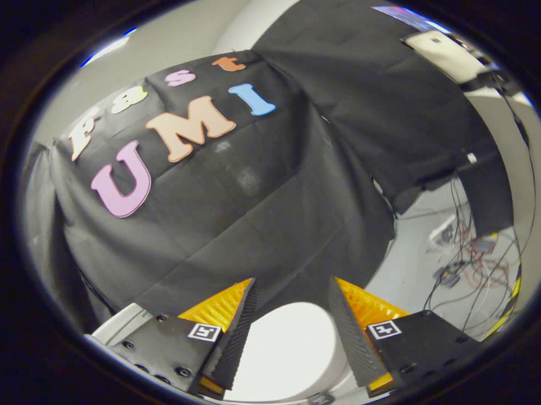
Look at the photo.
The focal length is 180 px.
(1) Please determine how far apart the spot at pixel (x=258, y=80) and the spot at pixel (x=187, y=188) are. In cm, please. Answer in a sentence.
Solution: Taking depth into account, the spot at pixel (x=258, y=80) and the spot at pixel (x=187, y=188) are 86.0cm apart.
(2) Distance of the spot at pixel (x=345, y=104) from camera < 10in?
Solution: No.
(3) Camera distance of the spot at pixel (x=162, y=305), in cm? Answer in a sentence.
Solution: The camera sees the spot at pixel (x=162, y=305) at a depth of 52.0cm.
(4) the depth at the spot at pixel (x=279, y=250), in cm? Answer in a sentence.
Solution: The depth of the spot at pixel (x=279, y=250) is 72.5cm.
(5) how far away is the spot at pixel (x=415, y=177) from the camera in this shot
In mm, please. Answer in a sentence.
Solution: From the lens, the spot at pixel (x=415, y=177) is about 847mm away.
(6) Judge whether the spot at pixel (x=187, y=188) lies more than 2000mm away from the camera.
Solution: No.
